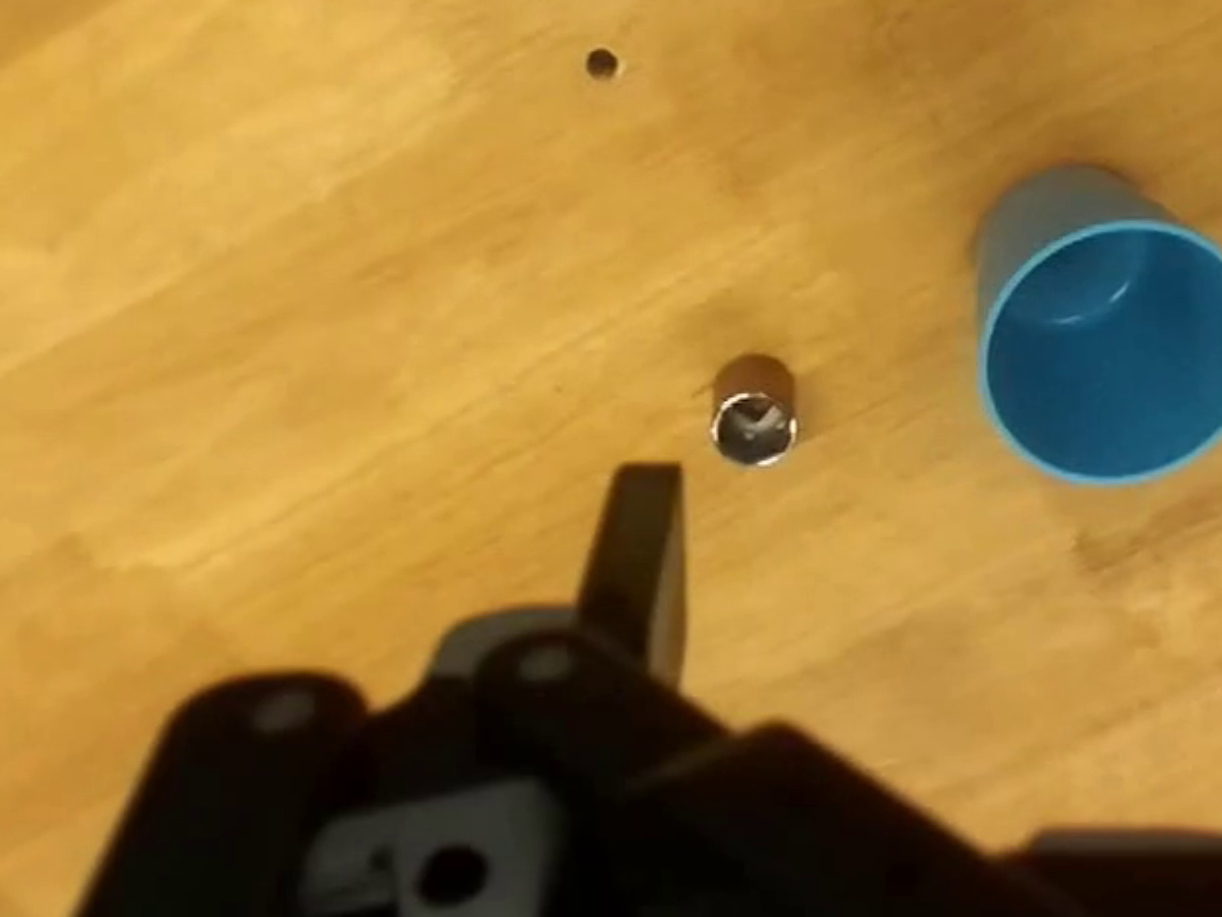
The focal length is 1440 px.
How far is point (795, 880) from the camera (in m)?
0.083
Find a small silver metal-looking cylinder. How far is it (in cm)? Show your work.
Pixel: (752, 426)
Opposite edges: (753, 355), (753, 465)
Span in pixels = 465 − 355 = 110 px
Real span ≈ 3.6 cm
Depth = focal length × real span / span in pixels = 1440 × 3.6 / 110 = 47.1 cm
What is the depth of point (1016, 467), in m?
0.500
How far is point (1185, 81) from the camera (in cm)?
44.3
